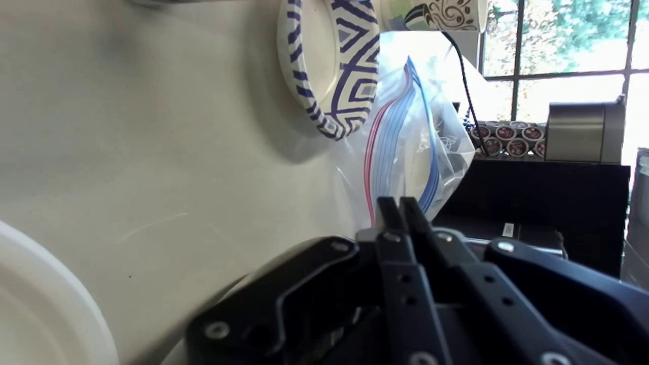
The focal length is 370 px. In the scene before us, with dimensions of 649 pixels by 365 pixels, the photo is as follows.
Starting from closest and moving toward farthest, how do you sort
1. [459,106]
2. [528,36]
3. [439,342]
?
[439,342] < [459,106] < [528,36]

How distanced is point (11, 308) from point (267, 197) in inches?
6.55

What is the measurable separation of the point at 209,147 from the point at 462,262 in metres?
0.170

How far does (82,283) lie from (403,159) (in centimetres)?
26.2

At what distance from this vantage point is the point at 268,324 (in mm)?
88

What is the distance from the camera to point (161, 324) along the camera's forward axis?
207 mm

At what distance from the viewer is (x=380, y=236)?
0.419 ft

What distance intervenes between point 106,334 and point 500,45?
14.102ft

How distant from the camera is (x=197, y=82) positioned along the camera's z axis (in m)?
0.216

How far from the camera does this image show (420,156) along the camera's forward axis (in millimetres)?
355

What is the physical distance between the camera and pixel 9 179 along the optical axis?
0.469ft

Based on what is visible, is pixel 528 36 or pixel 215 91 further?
pixel 528 36

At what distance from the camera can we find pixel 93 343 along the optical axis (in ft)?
0.498

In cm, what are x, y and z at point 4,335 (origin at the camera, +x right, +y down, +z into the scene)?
(-11.9, 5.6, 13.7)

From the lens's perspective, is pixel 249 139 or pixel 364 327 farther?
pixel 249 139

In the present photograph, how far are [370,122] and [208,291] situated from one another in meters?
0.206

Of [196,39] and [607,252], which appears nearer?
[196,39]

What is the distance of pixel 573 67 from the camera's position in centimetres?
349.3

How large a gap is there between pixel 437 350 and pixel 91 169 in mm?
165

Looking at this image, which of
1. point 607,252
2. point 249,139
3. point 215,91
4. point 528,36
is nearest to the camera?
point 215,91

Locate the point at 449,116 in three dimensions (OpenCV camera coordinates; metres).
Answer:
(0.146, -0.080, 0.443)

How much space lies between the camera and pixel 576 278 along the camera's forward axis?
4.08 inches

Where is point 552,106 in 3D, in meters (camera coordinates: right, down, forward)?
(0.471, -0.162, 0.778)
